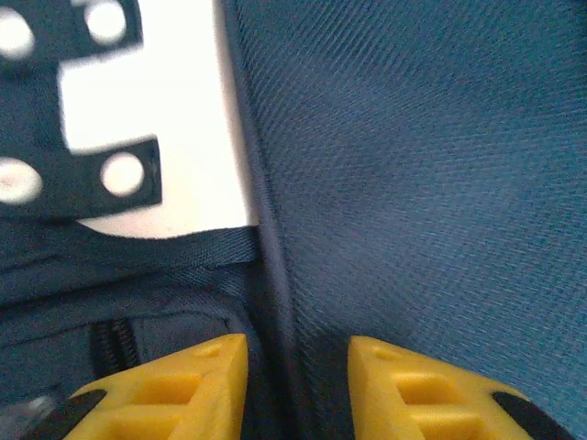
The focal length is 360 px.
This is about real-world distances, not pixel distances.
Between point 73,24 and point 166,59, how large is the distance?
37 millimetres

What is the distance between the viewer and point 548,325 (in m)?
0.100

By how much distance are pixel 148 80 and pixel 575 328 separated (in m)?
0.152

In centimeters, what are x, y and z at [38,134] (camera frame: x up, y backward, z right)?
(3.0, -12.1, -8.5)

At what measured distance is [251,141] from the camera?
112mm

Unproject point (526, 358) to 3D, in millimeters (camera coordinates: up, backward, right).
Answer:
(-38, -98, 64)

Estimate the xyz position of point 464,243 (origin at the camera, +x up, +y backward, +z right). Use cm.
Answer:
(-0.6, -10.5, 5.0)

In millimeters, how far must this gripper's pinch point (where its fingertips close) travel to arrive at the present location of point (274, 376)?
15

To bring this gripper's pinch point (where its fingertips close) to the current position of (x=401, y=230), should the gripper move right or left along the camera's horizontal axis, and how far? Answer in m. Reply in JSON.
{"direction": "right", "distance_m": 0.031}

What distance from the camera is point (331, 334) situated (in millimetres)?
101

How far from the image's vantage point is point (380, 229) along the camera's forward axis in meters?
0.106

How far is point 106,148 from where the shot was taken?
0.119 meters

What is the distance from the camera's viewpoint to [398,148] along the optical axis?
0.111 m

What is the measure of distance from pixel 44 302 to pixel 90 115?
6.2 centimetres

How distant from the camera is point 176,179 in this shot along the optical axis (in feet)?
0.384

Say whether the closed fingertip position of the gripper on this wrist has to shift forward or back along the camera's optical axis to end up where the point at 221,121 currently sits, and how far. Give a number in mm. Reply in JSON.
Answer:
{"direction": "forward", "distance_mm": 26}

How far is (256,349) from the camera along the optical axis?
0.335ft

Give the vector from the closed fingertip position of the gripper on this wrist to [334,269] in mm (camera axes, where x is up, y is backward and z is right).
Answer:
(20, -11, 11)

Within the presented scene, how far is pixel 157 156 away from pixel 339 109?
6.1 centimetres

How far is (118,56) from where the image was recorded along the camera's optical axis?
0.126 m

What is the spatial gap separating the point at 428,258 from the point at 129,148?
10.0 centimetres

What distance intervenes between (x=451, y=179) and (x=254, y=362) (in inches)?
3.09
